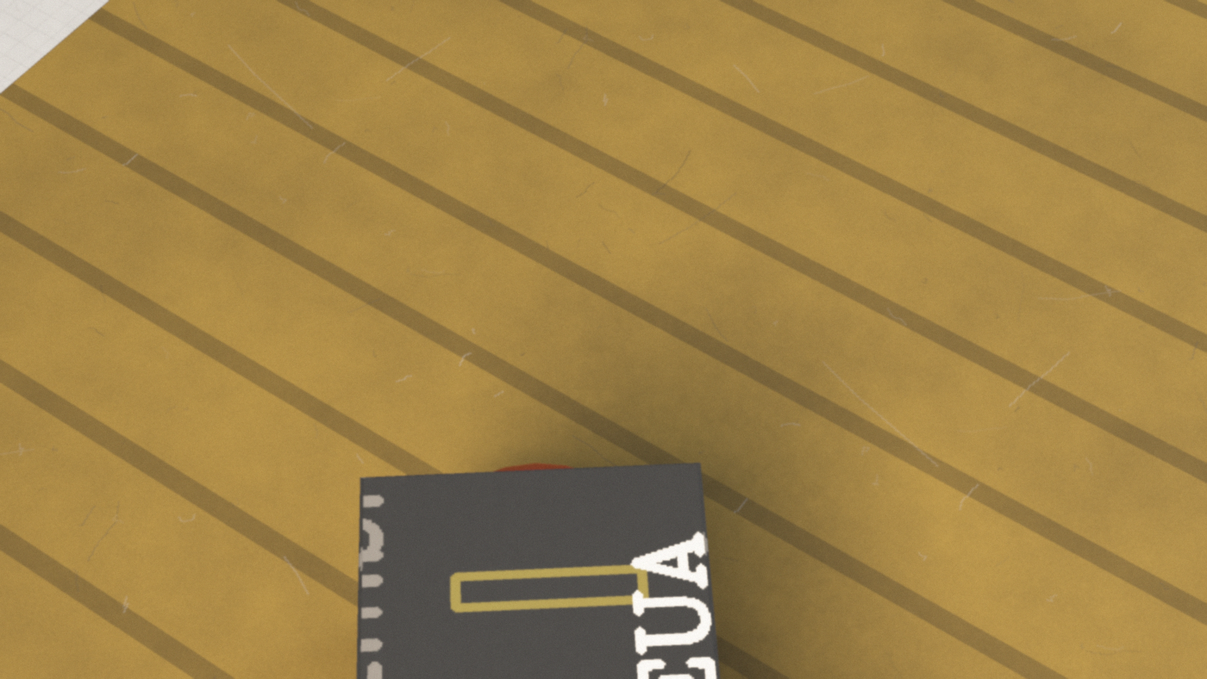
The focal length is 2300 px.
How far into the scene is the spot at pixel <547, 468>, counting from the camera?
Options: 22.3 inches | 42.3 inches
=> 22.3 inches
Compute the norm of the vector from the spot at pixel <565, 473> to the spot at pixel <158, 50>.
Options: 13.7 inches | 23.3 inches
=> 13.7 inches
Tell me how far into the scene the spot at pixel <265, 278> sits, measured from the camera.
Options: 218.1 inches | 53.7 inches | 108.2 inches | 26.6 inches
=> 26.6 inches
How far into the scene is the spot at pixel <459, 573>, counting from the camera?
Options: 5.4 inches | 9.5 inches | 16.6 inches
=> 16.6 inches
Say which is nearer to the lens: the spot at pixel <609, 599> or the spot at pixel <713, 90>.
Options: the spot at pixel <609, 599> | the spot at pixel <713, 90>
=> the spot at pixel <609, 599>
